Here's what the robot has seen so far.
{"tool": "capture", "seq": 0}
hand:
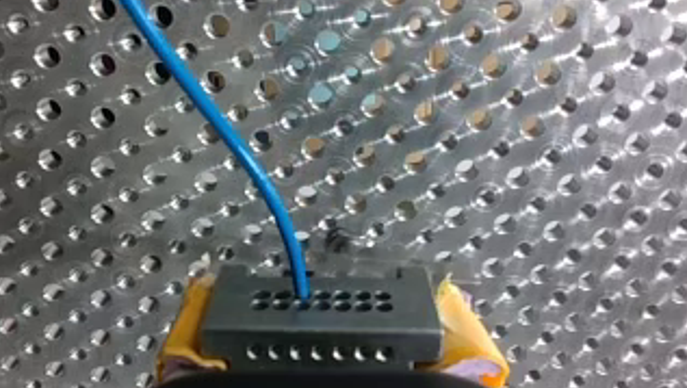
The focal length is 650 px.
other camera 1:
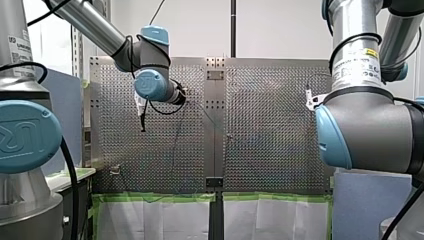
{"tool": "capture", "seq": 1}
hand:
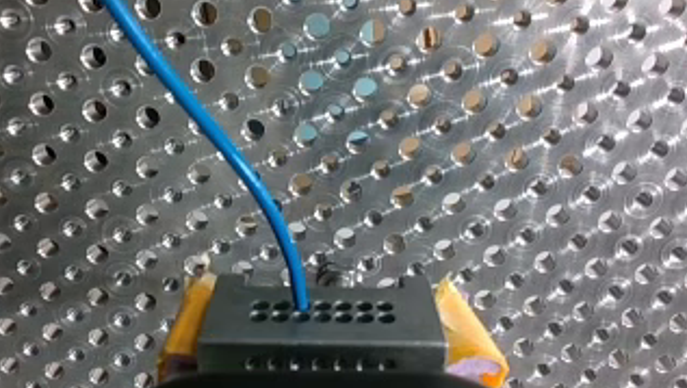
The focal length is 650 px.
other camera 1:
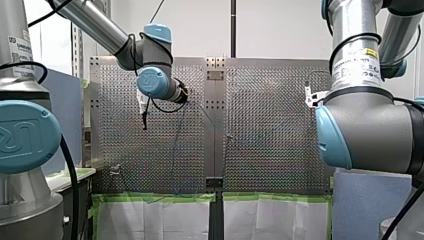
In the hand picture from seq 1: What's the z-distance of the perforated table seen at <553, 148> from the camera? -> It's about 9.8 inches away.
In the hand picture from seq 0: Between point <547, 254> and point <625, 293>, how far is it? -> They're about 1.5 inches apart.
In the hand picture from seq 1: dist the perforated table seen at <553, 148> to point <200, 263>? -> It comes to 5.7 inches.
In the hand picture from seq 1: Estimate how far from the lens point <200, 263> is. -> I'd say 10.5 inches.
